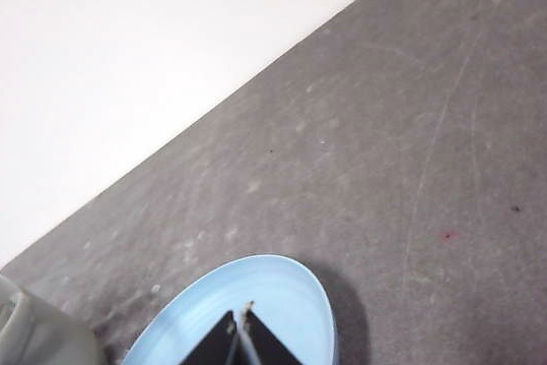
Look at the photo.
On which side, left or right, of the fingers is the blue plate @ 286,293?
Right

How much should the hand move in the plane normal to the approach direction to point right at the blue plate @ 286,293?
3.3 cm to the right; 8.2 cm down

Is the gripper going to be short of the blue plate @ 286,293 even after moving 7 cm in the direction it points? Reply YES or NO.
YES

